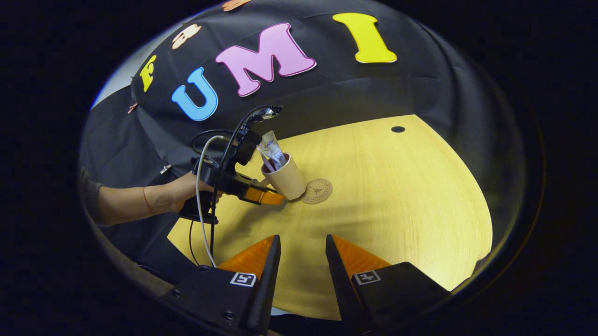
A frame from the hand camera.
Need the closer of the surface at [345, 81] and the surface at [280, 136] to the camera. The surface at [345, 81]
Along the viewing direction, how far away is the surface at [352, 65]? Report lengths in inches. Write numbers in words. Fifteen inches
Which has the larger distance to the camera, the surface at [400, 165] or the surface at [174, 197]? The surface at [400, 165]
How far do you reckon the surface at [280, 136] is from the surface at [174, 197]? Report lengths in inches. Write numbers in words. Twenty-four inches
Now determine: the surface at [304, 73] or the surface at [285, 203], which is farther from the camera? The surface at [304, 73]
